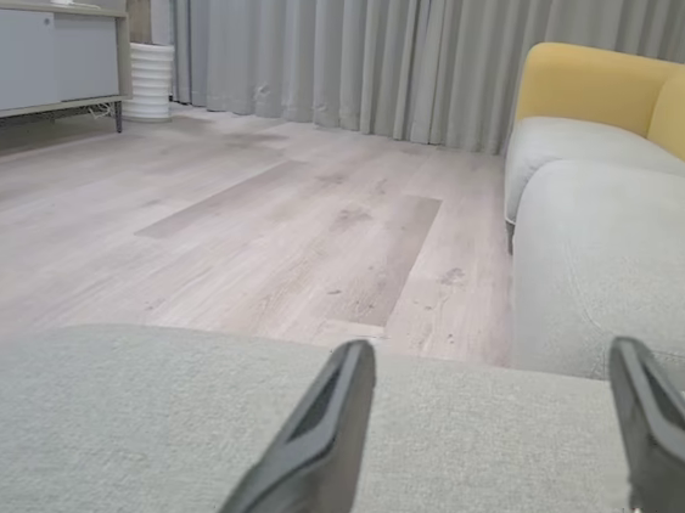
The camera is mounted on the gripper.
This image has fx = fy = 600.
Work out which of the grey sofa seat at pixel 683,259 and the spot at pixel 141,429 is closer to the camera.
spot at pixel 141,429
